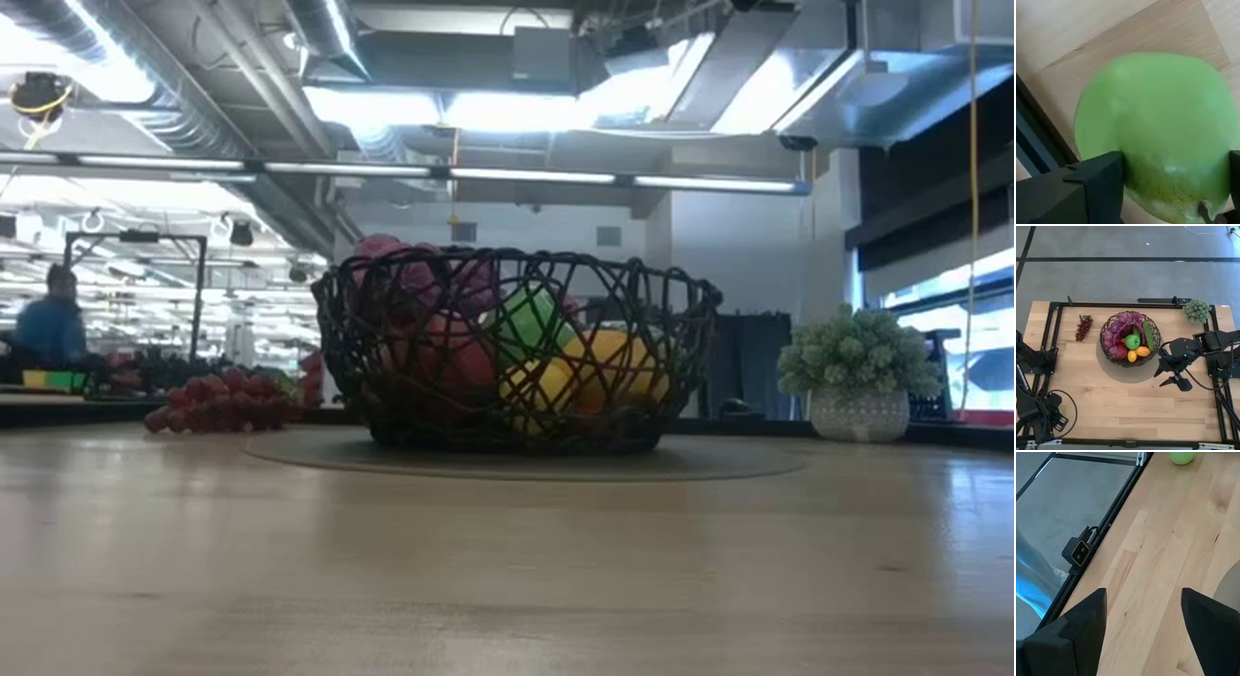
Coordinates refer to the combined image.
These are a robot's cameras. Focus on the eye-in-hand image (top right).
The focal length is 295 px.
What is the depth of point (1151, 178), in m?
0.102
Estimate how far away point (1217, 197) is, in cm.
10.1
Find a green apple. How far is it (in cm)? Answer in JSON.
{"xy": [1154, 131], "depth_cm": 10.6}
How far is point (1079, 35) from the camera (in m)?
0.175
